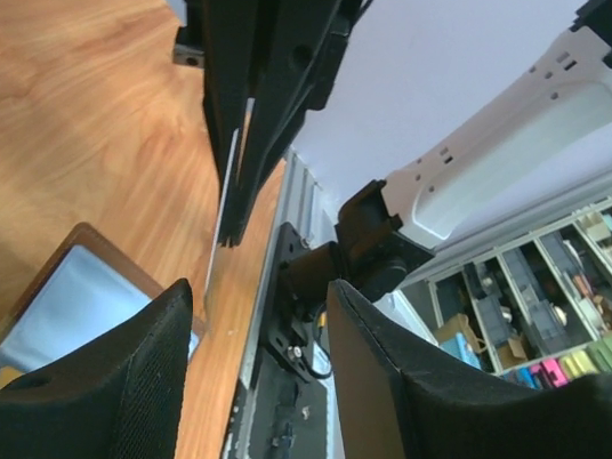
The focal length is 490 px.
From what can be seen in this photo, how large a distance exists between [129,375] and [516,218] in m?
0.793

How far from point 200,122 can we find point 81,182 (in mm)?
224

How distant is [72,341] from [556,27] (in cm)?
67.5

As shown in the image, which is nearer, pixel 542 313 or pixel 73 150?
pixel 73 150

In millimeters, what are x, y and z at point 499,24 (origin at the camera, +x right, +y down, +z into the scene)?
(248, -265, 652)

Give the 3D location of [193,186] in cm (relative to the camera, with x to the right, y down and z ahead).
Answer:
(-10.5, -4.0, 45.1)

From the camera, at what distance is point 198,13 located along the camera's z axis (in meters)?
0.198

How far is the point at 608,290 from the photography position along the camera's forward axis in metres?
4.163

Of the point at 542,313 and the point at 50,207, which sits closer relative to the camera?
the point at 50,207

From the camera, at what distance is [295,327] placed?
0.463 meters

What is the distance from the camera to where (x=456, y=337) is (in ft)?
14.359

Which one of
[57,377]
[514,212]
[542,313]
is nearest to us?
[57,377]

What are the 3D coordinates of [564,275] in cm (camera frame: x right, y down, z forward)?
(224.9, 40.5, 449.0)

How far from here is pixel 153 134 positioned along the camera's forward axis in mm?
433

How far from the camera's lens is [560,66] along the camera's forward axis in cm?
36.6

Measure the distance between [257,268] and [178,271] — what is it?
0.405 ft

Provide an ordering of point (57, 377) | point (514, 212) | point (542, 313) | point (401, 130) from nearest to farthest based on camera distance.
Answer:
1. point (57, 377)
2. point (401, 130)
3. point (514, 212)
4. point (542, 313)

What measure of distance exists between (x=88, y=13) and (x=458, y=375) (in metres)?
0.469

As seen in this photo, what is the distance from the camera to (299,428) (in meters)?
0.412

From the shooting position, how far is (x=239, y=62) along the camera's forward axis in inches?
7.11

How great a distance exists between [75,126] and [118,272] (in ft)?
0.488

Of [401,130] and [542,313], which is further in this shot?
[542,313]

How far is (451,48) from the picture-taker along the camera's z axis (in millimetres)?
675
